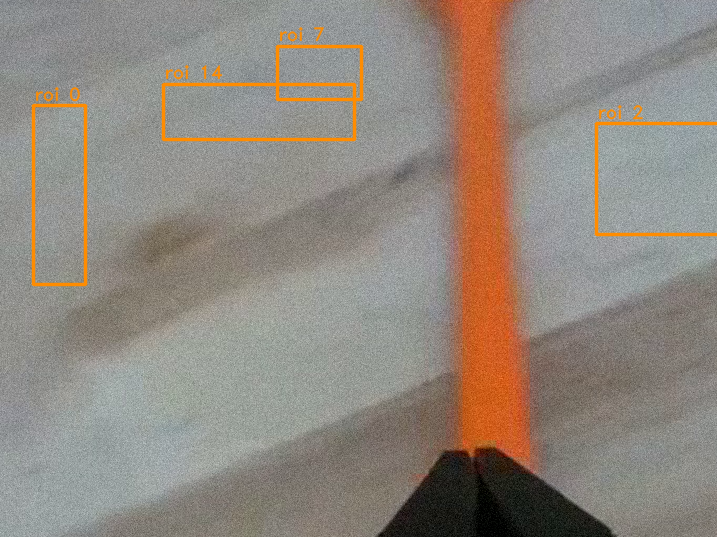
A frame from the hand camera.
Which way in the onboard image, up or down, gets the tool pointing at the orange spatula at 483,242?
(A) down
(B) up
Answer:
(B)
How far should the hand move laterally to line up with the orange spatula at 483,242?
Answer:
Right 0.008 m.
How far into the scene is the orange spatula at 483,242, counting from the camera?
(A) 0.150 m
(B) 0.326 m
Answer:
(A)
